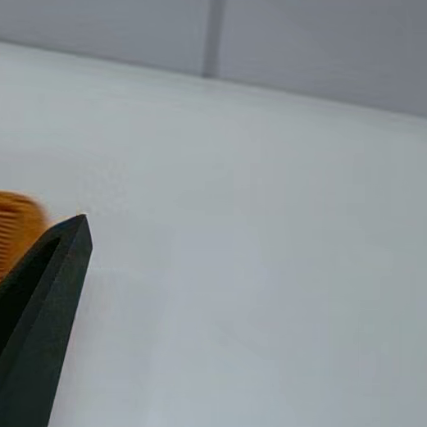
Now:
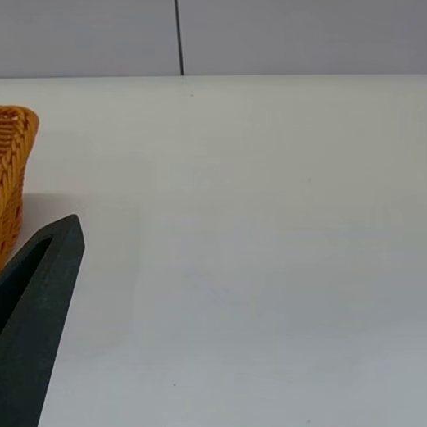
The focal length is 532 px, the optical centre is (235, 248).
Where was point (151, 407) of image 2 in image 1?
out of view
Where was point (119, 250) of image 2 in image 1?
[117, 368]
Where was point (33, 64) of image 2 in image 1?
[32, 42]
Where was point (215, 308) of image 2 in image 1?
out of view
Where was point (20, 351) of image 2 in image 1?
on the gripper
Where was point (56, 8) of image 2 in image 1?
out of view
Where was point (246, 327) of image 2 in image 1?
out of view
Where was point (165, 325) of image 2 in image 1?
out of view
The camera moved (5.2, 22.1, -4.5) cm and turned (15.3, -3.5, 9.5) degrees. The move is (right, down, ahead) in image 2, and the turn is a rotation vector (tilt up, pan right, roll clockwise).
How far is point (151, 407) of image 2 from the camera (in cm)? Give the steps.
In image 1: out of view, so can't triangulate
Depth by eye ≈ 32.4 cm
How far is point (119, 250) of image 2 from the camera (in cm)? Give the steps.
In image 1: (117, 368)
Lens distortion: small
Corrected for the turn = (117, 368) rotated by (-15.3, 3.5, -9.5) degrees = (176, 546)
Parallax in y = 546 - 250 = 296 px
Pixels from centre = 546 - 248 = 298 px
Depth = (focal length * move down - pixels from centre * move ahead) / parallax = (532 * 22.1 - 298 * (-4.5)) / 296 = (11757.2 - (-1341)) / 296 = 13098.2 / 296 = 44.3 cm
